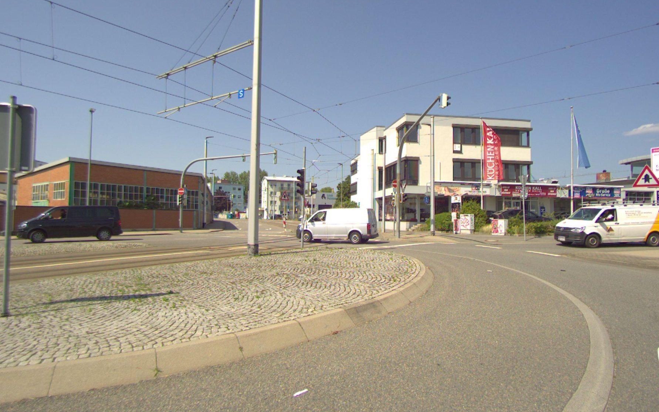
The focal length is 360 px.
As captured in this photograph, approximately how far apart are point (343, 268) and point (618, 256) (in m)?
11.0

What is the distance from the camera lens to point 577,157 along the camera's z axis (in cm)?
2409

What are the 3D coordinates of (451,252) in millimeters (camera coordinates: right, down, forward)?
(4678, 1701, 14130)

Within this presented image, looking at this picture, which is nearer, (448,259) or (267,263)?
(267,263)

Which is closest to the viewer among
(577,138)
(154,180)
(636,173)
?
(636,173)

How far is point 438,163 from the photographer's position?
3762 centimetres

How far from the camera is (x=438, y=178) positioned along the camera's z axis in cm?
3754

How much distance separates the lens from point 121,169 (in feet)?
106

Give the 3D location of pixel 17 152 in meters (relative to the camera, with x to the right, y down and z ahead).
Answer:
(-4.06, -0.66, 4.65)

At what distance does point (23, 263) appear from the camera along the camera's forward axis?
10.9m

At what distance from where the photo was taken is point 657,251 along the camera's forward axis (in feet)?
49.0

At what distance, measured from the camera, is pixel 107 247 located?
15585mm

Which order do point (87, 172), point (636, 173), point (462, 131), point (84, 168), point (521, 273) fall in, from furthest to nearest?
point (462, 131)
point (84, 168)
point (87, 172)
point (636, 173)
point (521, 273)

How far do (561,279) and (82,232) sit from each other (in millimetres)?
22105

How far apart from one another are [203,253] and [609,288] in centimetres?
1270

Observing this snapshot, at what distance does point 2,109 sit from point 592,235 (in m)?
21.3

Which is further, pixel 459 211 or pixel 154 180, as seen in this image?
pixel 154 180

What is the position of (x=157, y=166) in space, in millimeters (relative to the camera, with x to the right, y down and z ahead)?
(-16562, -3633, 34837)

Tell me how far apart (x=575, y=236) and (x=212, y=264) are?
55.4 feet

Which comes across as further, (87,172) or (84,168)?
(84,168)

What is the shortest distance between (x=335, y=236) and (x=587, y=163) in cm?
1714

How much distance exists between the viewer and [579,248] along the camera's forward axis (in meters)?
16.6

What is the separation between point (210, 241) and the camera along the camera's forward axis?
19.8m
